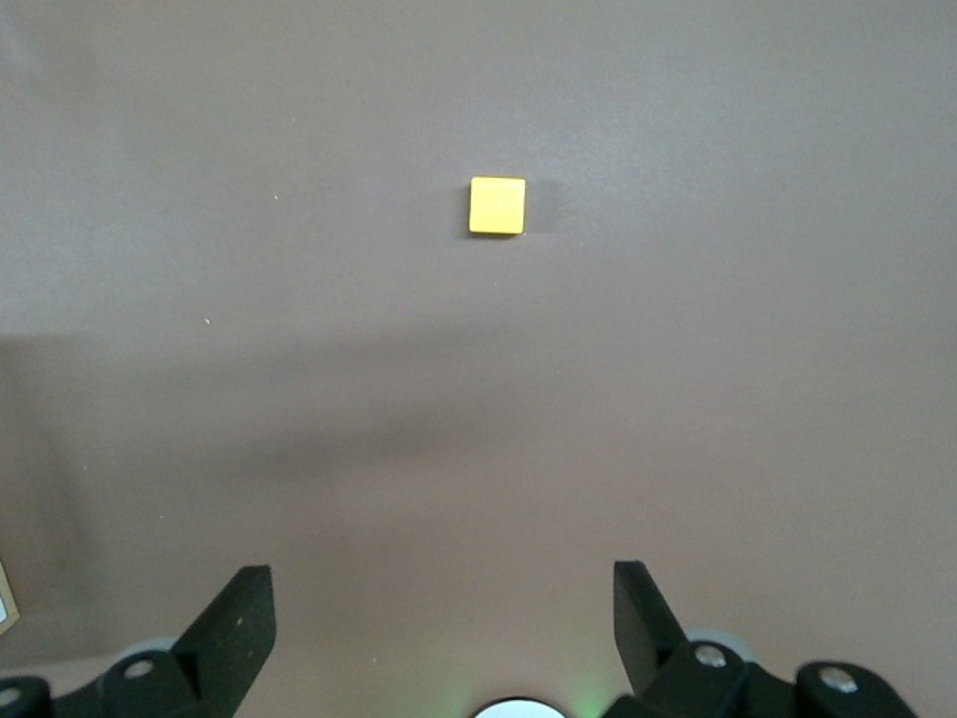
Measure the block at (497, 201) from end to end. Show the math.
True size: about 5.5 cm
Edges: (497, 177), (497, 237)
Size in pixels = 237 - 177 = 60 px
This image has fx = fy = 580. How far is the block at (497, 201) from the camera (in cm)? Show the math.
Depth = focal length * true size / size in pixels = 580 * 5.5 / 60 = 53.2 cm
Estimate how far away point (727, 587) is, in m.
0.67
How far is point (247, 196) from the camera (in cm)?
59.0
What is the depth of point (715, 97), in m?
0.56
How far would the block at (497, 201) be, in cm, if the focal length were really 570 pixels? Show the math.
Depth = focal length * true size / size in pixels = 570 * 5.5 / 60 = 52.2 cm
